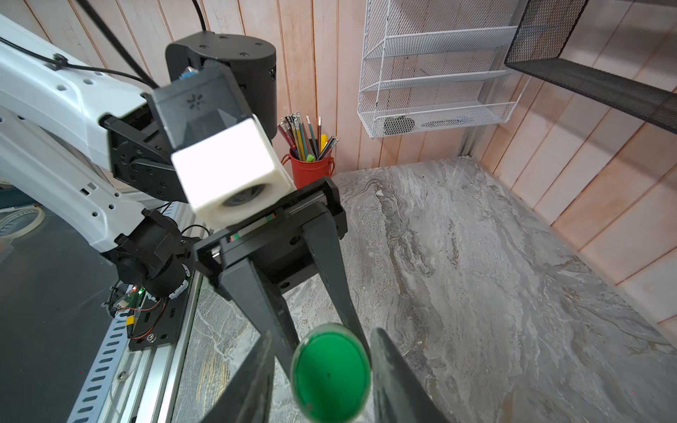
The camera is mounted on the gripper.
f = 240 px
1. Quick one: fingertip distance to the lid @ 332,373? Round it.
About 0.01 m.
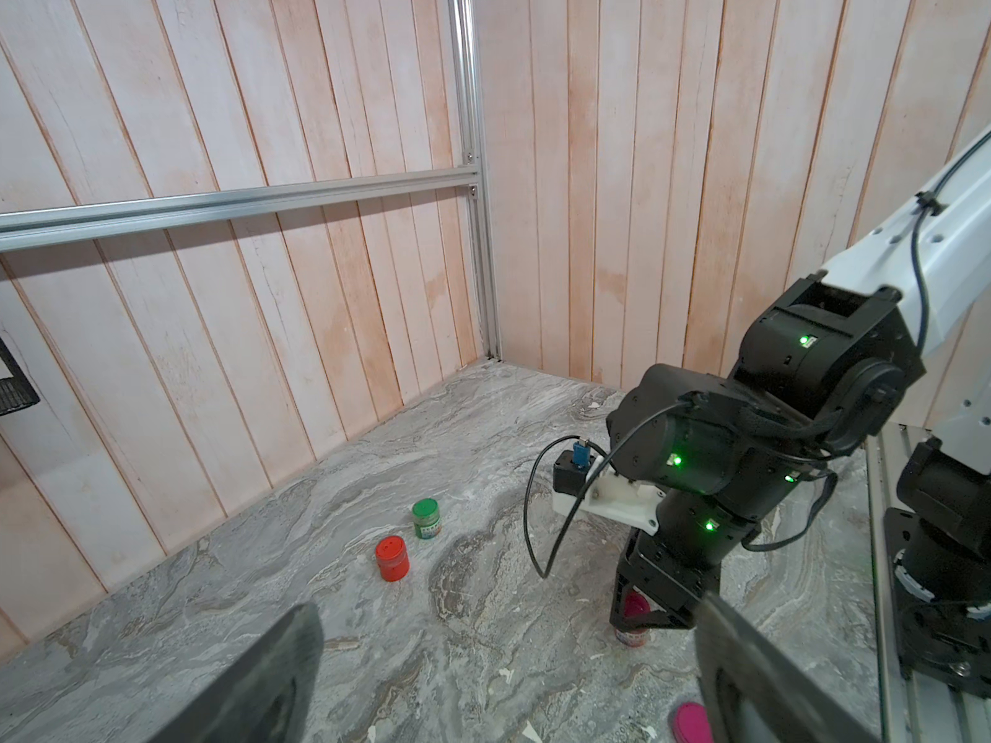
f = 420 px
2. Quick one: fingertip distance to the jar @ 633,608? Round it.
About 0.31 m.
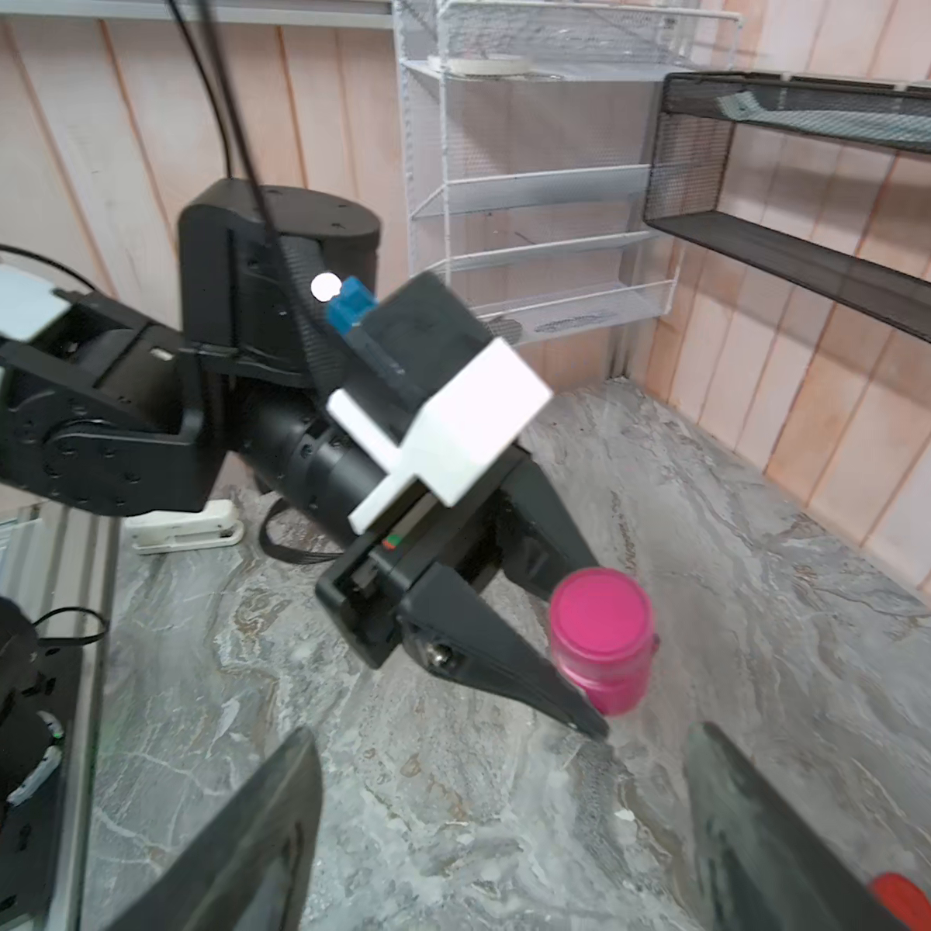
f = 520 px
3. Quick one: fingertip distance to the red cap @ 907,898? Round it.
About 0.37 m.
